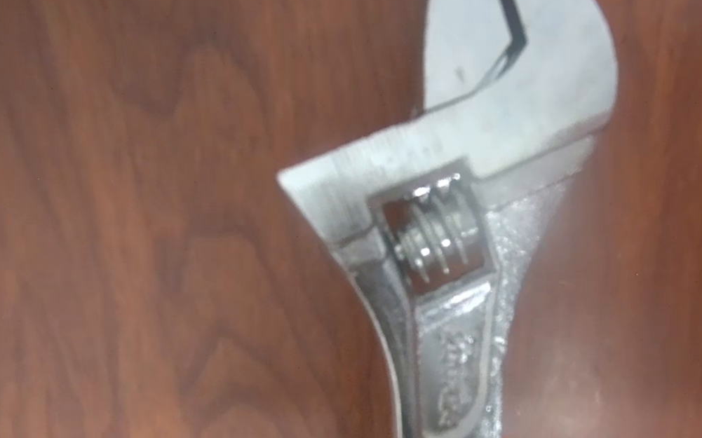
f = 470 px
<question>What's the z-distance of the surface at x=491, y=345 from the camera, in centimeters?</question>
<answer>7.3cm</answer>
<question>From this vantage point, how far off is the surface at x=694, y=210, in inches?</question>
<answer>3.4in</answer>
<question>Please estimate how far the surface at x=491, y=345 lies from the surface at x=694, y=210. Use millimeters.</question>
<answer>55mm</answer>
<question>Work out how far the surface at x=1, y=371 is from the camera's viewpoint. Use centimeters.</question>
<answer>12.5cm</answer>
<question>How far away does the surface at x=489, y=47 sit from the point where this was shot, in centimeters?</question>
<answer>7.9cm</answer>
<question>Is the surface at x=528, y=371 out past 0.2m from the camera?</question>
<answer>no</answer>
